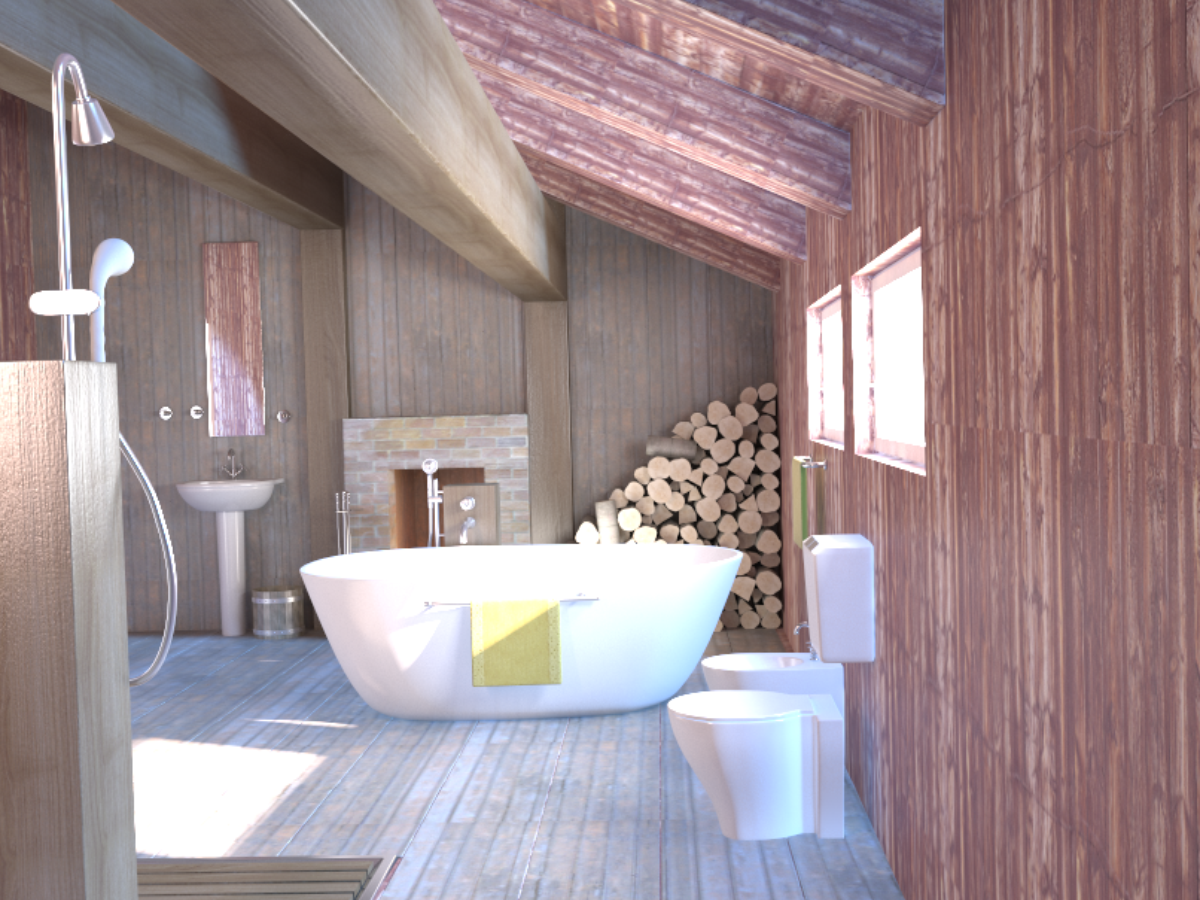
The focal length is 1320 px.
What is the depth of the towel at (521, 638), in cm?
544.5
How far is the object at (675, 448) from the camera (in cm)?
775.4
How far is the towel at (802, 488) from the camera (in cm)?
549.5
